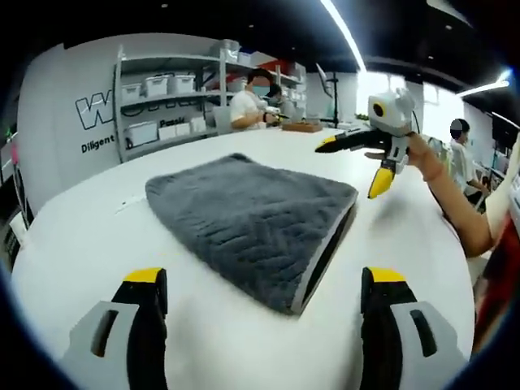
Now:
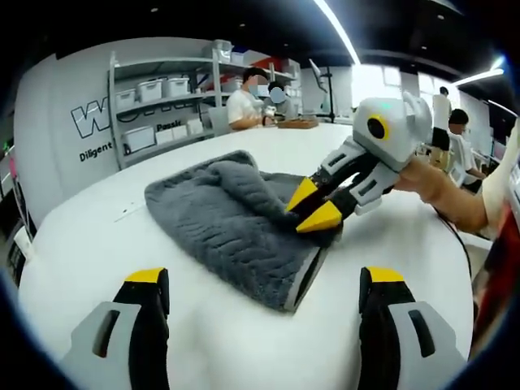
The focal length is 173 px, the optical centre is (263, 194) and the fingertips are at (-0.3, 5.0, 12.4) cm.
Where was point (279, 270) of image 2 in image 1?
[286, 271]
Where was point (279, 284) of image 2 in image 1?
[285, 285]
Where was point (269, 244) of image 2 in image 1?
[276, 241]
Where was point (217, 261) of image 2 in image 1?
[220, 258]
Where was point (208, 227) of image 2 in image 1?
[211, 222]
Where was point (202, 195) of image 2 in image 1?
[206, 189]
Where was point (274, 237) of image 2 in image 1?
[281, 234]
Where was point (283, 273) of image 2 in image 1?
[290, 274]
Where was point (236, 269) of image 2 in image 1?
[240, 268]
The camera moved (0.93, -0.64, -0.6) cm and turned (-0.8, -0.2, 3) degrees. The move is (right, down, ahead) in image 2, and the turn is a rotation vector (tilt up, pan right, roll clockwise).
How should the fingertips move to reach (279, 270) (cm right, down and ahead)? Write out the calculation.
In image 1: (286, 271)
Lens distortion: too large to triangulate
Estimated depth ~ 14.7 cm
Right of the camera ~ 1.5 cm
Down from the camera ~ 7.0 cm
From the fingertips = (right, down, depth) - fingertips = (1.5, 7.0, 14.7) - (-0.3, 5.0, 12.4) = (1.8, 2.0, 2.3) cm
Would the fingertips close on that exact spot? no
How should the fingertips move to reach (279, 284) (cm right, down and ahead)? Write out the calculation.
In image 1: (285, 285)
Lens distortion: too large to triangulate
Estimated depth ~ 13.7 cm
Right of the camera ~ 1.4 cm
Down from the camera ~ 8.0 cm
From the fingertips = (right, down, depth) - fingertips = (1.4, 8.0, 13.7) - (-0.3, 5.0, 12.4) = (1.7, 3.0, 1.3) cm
Would the fingertips close on that exact spot? no
